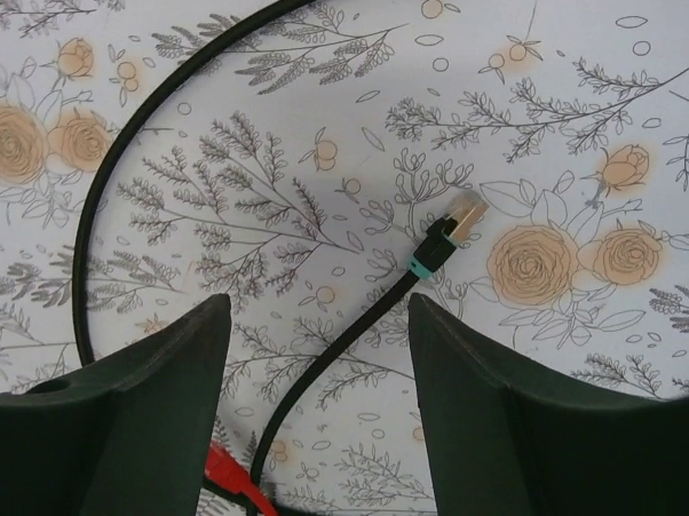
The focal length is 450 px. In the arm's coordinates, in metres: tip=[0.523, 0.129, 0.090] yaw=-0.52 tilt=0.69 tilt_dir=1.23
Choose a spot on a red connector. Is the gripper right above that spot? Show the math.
Red connector: pixel (224, 470)
Where the gripper would land: (341, 258)
Gap right in the image: about -0.054 m
Gap up in the image: about -0.106 m
Image right, in the arm's axes = (cos(yaw), sin(yaw)) = (cos(-0.52), sin(-0.52)) = (0.868, -0.497)
Image up, in the arm's axes = (-sin(yaw), cos(yaw)) = (0.497, 0.868)
Move = gap right * image right + gap up * image up = -0.054 * (0.868, -0.497) + (-0.106) * (0.497, 0.868) = (-0.100, -0.065) m
New position = tip + move = (0.523, 0.129) + (-0.100, -0.065) = (0.423, 0.064) m
Length of the move = sqrt((-0.100)^2 + (-0.065)^2) = 0.119 m
Lined up (within 0.02 m)? 0.119 >= 0.02, so no
